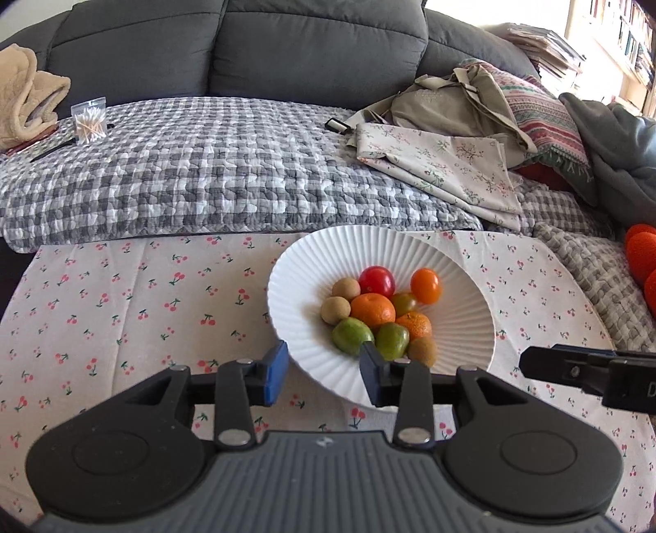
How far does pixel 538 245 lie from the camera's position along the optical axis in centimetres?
41.9

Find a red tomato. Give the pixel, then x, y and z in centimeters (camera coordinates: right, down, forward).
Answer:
(377, 281), at (5.1, 0.5, 28.5)

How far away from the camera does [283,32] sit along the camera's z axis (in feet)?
2.01

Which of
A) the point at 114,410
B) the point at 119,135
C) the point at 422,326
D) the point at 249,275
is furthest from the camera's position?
the point at 119,135

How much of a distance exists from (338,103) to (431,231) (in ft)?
1.68

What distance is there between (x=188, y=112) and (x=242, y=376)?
0.66 m

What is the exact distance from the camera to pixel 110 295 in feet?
0.86

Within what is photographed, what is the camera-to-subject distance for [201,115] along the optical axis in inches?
20.82

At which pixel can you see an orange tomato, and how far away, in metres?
(425, 285), 0.284 metres

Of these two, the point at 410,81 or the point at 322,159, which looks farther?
the point at 410,81

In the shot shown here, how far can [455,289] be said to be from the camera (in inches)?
11.87

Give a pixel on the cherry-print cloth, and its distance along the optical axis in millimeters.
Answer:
(143, 308), 262 millimeters

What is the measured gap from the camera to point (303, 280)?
0.930ft

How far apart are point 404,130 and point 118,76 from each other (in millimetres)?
766

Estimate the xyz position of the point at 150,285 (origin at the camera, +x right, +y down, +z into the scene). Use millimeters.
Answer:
(-181, 10, 283)

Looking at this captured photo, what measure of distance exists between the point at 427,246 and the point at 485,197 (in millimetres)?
218

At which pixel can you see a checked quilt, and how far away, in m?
[204, 172], 0.350 m

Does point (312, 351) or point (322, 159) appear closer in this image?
point (312, 351)

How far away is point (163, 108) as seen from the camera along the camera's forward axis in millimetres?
557

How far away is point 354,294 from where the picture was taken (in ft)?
0.91

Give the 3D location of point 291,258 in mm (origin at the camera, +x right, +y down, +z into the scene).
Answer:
(-31, -16, 287)

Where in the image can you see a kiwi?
(422, 350)

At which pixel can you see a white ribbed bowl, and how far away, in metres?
(463, 323), 0.273 metres
